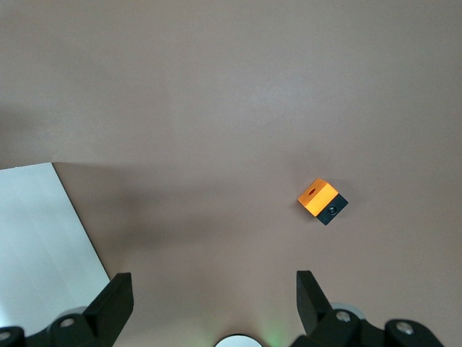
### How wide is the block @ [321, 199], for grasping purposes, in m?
I'd estimate 0.086 m.

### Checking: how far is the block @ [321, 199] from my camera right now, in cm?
About 59.1 cm from the camera.

